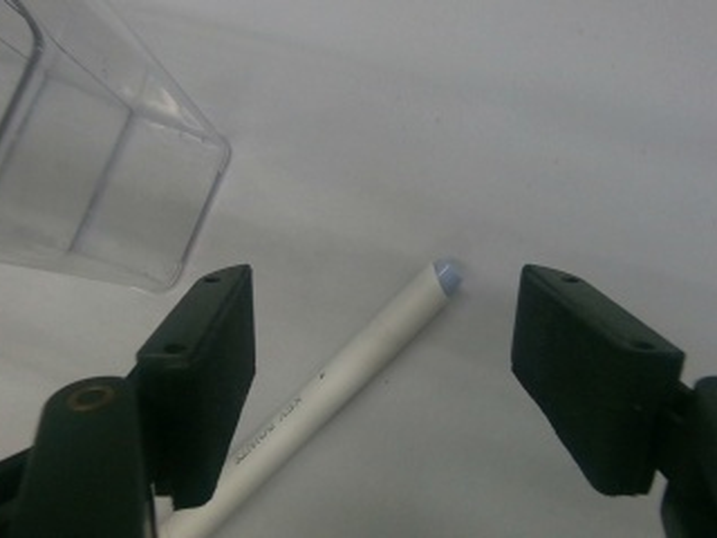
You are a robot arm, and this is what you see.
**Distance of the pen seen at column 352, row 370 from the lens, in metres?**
It's 0.149 m away.

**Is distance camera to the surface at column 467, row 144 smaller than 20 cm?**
yes

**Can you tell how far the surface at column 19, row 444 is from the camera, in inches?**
It's about 6.5 in away.

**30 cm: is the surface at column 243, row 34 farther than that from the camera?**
no

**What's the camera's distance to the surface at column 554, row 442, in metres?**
That's 0.152 m.

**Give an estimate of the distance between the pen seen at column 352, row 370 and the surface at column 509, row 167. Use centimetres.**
Somewhere around 8.5 cm.

